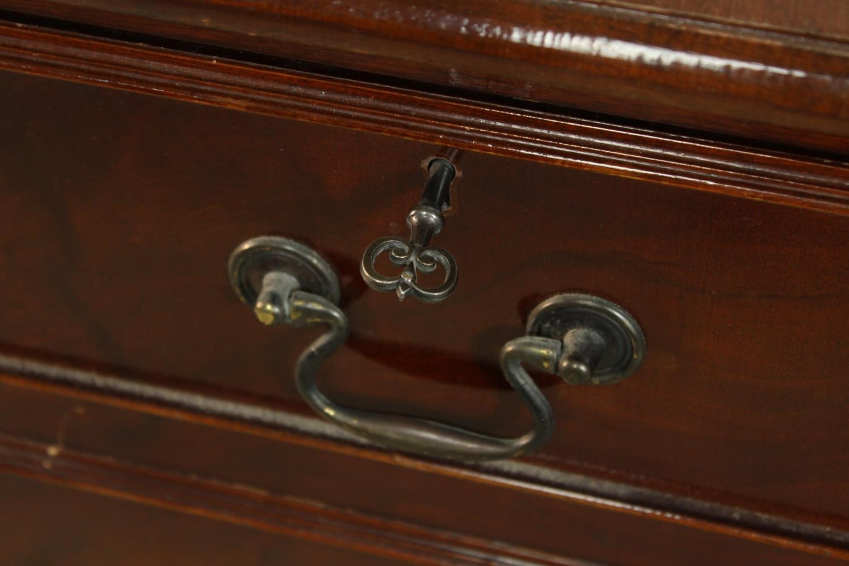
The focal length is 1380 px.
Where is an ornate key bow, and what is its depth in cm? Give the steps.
Location: (417, 245)
Edges: (399, 297), (446, 161)
Size in pixels = √((446 − 399)² + (297 − 161)²) = 144 px
Physical size ≈ 3.6 cm
Distance = focal length × physical size / size in pixels = 1380 × 3.6 / 144 = 34.5 cm
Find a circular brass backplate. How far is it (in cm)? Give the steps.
Location: (597, 321)
Edges: (541, 302), (642, 358)
Size in pixels = √((642 − 541)² + (358 − 302)²) = 115 px
Physical size ≈ 3.1 cm
Distance = focal length × physical size / size in pixels = 1380 × 3.1 / 115 = 37.2 cm
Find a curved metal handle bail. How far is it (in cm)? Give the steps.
Location: (546, 348)
Edges: (244, 301), (634, 369)
Size in pixels = √((634 − 244)² + (369 − 301)²) = 396 px
Physical size ≈ 11.1 cm
Distance = focal length × physical size / size in pixels = 1380 × 11.1 / 396 = 38.7 cm
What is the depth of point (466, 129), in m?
0.34
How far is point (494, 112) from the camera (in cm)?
33.5
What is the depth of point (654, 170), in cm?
33.1
